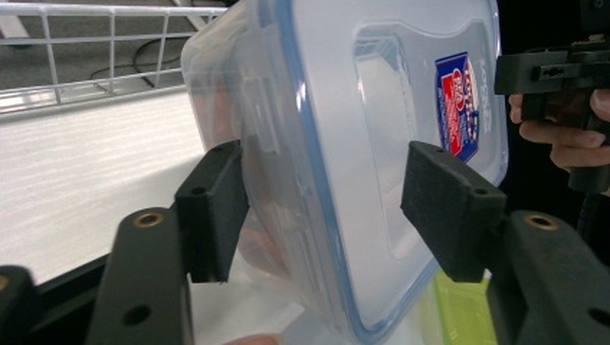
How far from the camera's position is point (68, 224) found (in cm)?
12.8

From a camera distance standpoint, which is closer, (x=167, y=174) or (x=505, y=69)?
(x=167, y=174)

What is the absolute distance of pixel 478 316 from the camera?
16.24 inches

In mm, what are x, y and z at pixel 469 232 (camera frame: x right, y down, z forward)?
(41, 15, 78)

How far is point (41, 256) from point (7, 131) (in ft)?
0.202

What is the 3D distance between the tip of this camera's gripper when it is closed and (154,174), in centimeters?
9.5

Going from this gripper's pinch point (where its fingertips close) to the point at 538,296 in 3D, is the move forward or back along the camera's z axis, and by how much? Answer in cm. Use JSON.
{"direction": "back", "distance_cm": 5.5}

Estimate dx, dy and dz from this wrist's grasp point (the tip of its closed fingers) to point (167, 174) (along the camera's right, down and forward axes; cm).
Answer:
(-7.6, 0.6, 5.3)

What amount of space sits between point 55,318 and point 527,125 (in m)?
0.301

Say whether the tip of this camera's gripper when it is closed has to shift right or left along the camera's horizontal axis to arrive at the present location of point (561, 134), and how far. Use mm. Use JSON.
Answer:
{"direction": "right", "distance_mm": 185}

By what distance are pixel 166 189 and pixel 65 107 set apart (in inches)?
2.55

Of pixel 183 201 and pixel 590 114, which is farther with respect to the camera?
pixel 590 114

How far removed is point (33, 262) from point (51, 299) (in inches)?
2.96

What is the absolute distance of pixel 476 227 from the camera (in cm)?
7.8

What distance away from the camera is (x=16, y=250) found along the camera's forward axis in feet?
0.383

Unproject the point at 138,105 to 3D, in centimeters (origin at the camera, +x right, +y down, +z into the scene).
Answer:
(-9.3, -3.8, 17.5)

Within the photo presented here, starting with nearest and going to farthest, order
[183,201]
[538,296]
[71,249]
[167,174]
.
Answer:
1. [538,296]
2. [183,201]
3. [71,249]
4. [167,174]

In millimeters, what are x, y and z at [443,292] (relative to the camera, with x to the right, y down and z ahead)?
(180, 156, 404)

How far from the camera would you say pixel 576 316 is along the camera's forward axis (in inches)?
1.84

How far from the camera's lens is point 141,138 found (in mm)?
164

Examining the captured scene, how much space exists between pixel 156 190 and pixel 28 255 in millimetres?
53

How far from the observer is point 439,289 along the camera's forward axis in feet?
1.325

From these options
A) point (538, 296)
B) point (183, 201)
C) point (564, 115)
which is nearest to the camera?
point (538, 296)

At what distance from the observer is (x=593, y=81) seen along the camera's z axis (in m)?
0.186

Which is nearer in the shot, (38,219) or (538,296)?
(538,296)

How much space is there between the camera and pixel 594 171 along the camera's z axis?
22.6 cm
